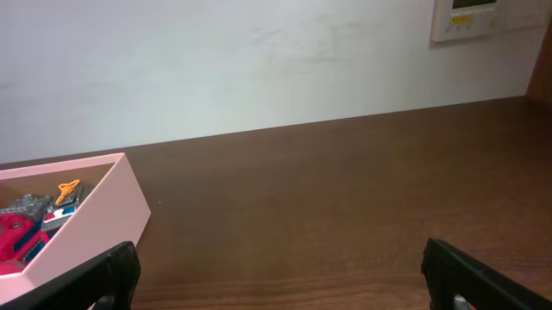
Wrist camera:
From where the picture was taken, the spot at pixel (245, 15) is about 529 mm away.
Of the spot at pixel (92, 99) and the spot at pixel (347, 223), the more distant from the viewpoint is the spot at pixel (92, 99).
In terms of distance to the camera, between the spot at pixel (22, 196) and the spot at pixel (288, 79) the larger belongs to the spot at pixel (288, 79).
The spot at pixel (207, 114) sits 617 mm from the camera.
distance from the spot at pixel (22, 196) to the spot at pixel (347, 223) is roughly 433 mm
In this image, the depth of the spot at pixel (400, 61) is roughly 580 mm.
